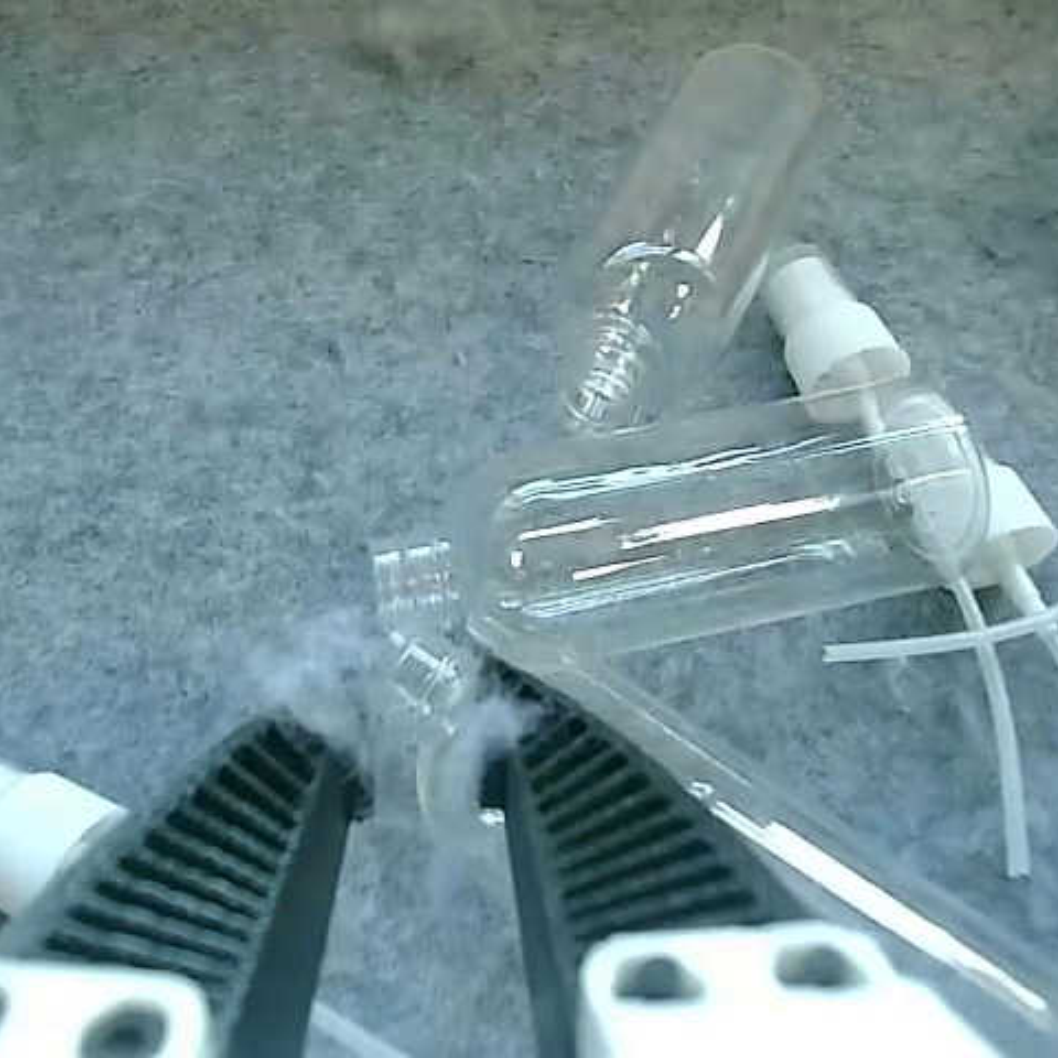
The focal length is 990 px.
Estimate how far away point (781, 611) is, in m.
0.198
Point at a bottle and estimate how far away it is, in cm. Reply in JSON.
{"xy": [662, 325], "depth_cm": 24.1}
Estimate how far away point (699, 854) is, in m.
0.096
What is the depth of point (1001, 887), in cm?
17.3
